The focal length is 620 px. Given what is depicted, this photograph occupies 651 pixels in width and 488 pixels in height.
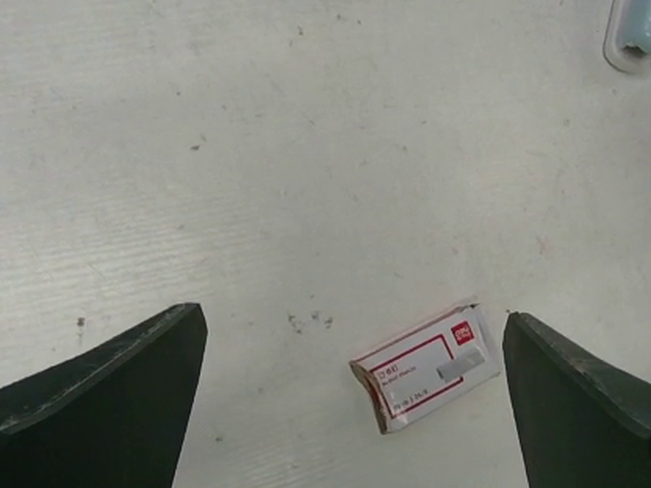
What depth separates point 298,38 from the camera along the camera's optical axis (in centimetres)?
32.9

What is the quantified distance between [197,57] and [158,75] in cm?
2.2

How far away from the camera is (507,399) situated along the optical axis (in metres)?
0.322

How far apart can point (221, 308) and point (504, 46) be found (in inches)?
8.70

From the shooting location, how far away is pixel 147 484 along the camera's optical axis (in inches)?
4.64

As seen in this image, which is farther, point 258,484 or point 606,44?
point 606,44

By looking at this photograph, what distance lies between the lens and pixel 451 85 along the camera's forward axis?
1.128ft

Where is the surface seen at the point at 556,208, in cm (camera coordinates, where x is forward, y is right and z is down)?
(34.6, 13.3, -2.0)

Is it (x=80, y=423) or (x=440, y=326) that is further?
(x=440, y=326)

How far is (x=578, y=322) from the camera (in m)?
0.338

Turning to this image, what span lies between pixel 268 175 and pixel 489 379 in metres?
0.156

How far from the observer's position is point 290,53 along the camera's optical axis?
0.326 metres

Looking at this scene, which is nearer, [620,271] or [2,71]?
[2,71]

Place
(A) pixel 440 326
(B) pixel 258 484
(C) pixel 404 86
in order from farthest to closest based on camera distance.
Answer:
(C) pixel 404 86 > (A) pixel 440 326 > (B) pixel 258 484

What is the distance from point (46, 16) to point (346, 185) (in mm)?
165

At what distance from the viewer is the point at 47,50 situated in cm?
30.1

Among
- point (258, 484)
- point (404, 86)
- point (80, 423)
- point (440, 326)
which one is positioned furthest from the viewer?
point (404, 86)

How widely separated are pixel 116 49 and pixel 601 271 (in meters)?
0.287

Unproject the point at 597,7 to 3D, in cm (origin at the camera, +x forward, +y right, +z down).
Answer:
(37.5, 17.0, -14.9)

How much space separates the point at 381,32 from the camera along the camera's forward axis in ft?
1.114

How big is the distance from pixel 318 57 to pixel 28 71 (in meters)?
0.140

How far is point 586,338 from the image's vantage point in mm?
337

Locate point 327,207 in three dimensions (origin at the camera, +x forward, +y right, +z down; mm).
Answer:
(318, 2, -19)
